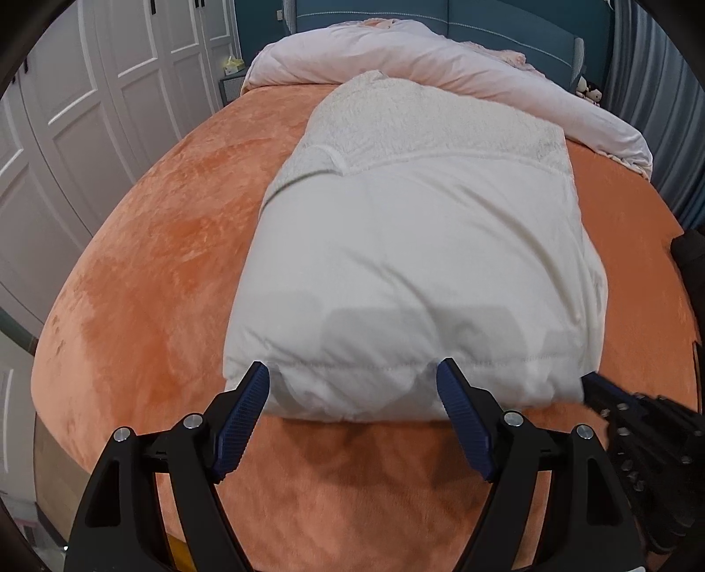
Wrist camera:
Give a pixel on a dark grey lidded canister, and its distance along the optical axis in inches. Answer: Not found.
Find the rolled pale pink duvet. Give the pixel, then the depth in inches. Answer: (x=441, y=75), 24in
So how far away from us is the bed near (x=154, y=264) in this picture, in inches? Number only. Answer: 10
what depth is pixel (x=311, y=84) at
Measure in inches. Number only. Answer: 28
